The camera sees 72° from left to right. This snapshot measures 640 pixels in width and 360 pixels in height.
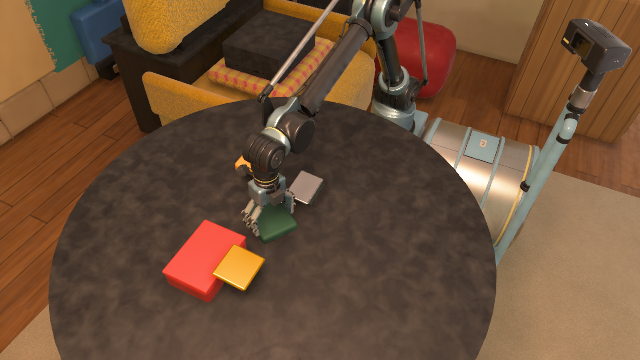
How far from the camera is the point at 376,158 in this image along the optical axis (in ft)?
4.75

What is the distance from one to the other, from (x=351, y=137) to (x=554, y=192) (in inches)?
59.67

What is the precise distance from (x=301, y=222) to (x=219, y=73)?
4.095 feet

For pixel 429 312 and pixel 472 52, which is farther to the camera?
pixel 472 52

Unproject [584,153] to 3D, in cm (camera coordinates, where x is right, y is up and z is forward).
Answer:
(160.6, 16.1, 267.6)

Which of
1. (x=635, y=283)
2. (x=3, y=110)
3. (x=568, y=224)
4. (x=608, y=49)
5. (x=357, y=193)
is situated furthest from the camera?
(x=3, y=110)

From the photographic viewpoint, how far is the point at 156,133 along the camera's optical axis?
1499 mm

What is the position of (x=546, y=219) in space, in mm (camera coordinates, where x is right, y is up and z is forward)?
(1183, -206, 2302)

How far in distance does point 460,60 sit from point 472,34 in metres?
0.21

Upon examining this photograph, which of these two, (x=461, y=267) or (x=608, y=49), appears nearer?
(x=608, y=49)

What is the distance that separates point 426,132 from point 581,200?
1.25 metres

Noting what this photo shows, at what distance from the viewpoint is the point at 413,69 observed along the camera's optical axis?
2765mm

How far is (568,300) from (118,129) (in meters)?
2.60

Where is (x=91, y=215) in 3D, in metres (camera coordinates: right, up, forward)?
(-0.651, -0.101, 1.256)

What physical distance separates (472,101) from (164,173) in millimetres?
2282

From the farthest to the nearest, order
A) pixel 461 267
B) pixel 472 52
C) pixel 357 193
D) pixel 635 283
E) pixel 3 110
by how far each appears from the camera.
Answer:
pixel 472 52 → pixel 3 110 → pixel 635 283 → pixel 357 193 → pixel 461 267

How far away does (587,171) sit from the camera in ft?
8.44

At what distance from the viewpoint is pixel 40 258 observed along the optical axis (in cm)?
207.1

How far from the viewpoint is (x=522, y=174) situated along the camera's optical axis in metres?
1.59

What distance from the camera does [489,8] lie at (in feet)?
10.29

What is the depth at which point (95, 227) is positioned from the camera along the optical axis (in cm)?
122.8

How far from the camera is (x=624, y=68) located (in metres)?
2.42

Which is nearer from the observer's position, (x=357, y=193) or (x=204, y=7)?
(x=357, y=193)
